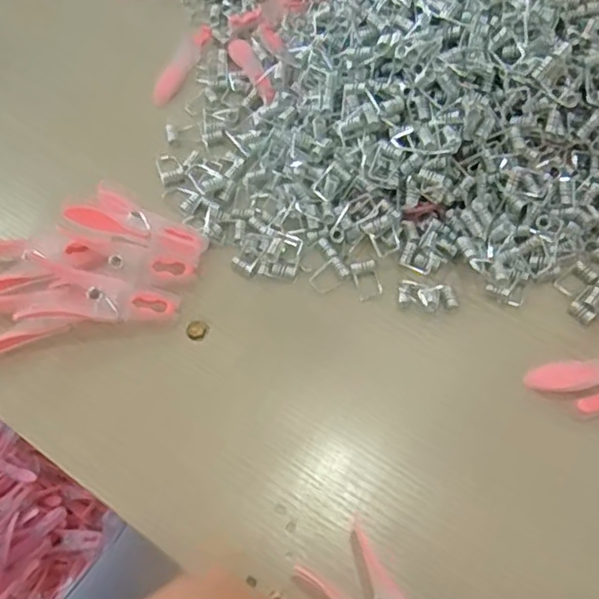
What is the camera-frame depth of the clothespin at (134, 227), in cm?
35.4
